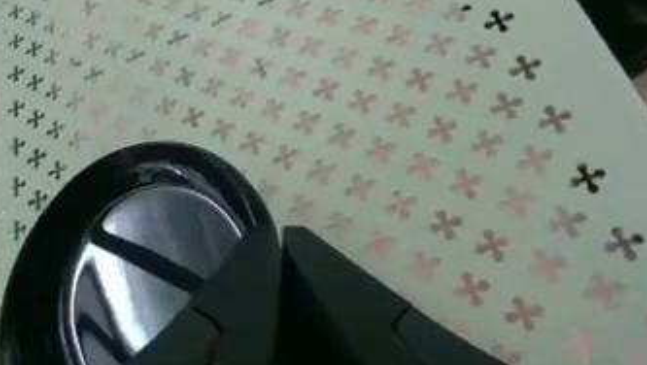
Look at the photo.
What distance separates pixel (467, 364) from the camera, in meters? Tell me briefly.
The z-distance from the camera to pixel (467, 364) is 0.07m.
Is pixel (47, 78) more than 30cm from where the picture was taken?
Nope
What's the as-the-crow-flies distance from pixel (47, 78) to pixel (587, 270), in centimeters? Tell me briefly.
The 3D distance between pixel (47, 78) and pixel (587, 270) comes to 18cm.
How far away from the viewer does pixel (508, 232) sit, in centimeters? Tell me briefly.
In camera coordinates, pixel (508, 232) has a depth of 15cm.
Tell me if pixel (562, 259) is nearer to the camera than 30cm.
Yep
